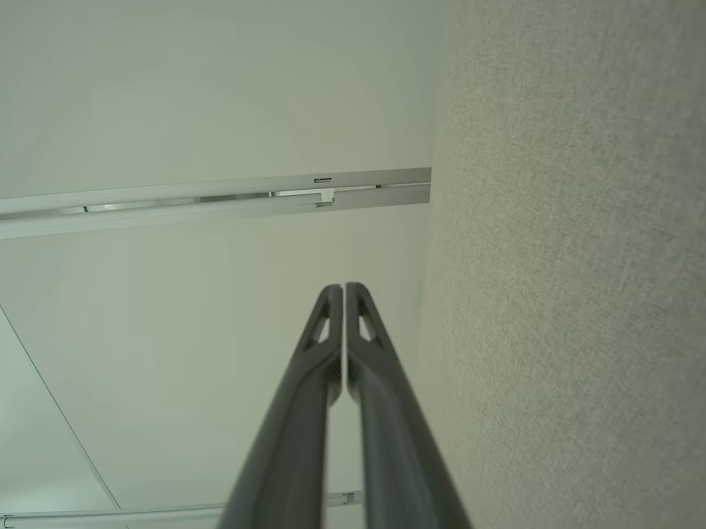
Pixel (232, 140) has a depth from the camera of 61.4 cm.
Measured from the camera, the farther of pixel (198, 80) and pixel (78, 312) is pixel (78, 312).
The segment joining pixel (232, 140) and pixel (78, 312) has a length of 47.2 cm.
The camera is separated from pixel (196, 450) by 91.6 cm.
From the lens, pixel (353, 98) is about 61.3 cm away.
